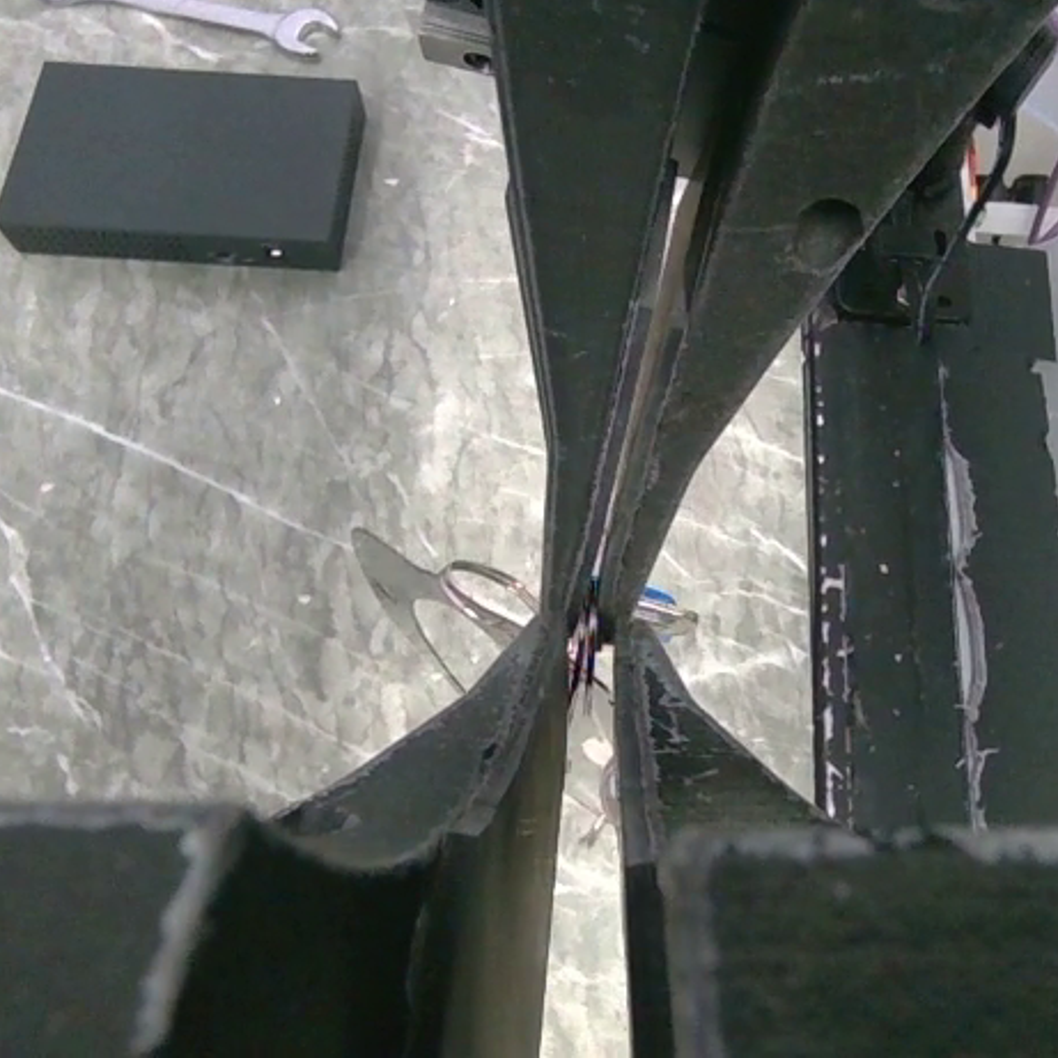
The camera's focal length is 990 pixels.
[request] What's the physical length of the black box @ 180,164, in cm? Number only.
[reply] 16.3
